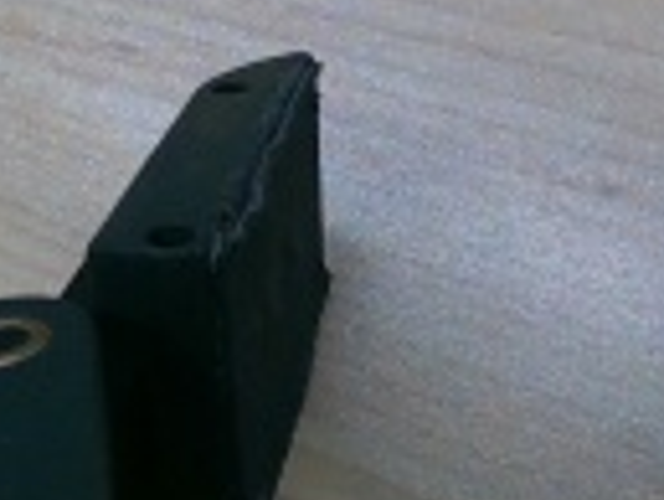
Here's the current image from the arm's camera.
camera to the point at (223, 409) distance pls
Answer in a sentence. The z-distance from the camera to the point at (223, 409) is 0.071 metres.
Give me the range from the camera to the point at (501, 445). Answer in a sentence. The distance from the camera to the point at (501, 445) is 0.102 metres.
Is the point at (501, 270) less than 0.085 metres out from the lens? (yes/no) No
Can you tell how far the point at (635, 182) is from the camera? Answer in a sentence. The point at (635, 182) sits 0.110 metres from the camera.
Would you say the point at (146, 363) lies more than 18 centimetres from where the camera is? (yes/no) No
